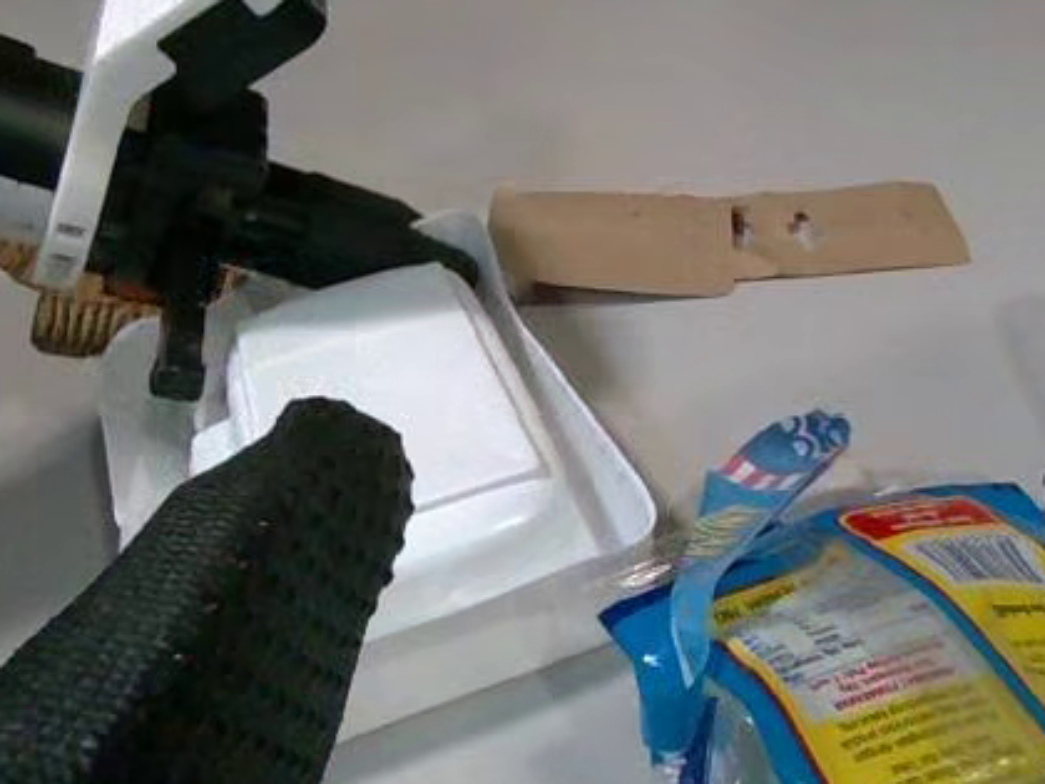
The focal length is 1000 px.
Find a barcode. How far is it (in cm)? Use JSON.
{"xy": [976, 556], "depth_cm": 17.7}
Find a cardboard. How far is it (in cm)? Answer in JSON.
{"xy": [670, 245], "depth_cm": 33.0}
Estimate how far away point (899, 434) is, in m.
0.254
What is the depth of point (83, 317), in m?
0.279
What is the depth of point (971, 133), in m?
0.381
